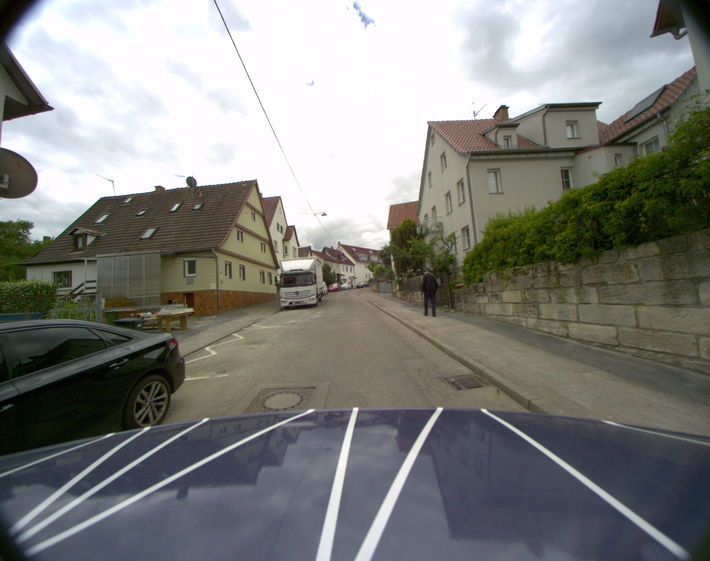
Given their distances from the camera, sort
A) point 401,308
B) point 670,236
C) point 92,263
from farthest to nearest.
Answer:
1. point 92,263
2. point 401,308
3. point 670,236

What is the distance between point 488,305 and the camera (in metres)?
7.23

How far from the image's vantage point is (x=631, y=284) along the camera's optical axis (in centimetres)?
358

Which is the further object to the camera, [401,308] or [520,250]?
[401,308]

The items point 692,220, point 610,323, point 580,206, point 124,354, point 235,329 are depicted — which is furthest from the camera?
point 235,329

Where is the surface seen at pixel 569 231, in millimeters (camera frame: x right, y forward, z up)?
(3656, 4274, 886)

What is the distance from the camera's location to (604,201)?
393 centimetres

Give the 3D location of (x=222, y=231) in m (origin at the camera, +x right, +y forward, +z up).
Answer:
(-8.98, 16.78, 3.47)

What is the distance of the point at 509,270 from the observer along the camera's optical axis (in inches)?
258

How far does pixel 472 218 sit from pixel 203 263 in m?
16.1

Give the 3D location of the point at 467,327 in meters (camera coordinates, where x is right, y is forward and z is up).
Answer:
(3.20, 7.19, -1.28)

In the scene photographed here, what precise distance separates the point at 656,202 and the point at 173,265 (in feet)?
65.3

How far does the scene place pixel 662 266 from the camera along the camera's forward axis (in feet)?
10.6

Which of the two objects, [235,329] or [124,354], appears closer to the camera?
[124,354]

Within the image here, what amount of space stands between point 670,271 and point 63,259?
27.1 meters

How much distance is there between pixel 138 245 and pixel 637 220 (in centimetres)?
2289

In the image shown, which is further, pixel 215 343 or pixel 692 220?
pixel 215 343

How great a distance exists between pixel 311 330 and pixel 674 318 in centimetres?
827

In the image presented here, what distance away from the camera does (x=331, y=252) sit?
58793 millimetres

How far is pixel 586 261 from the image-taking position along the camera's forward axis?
420 cm

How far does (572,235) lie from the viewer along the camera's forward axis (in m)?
4.29

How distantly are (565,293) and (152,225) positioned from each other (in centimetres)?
2363

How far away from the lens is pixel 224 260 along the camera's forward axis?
54.6 ft
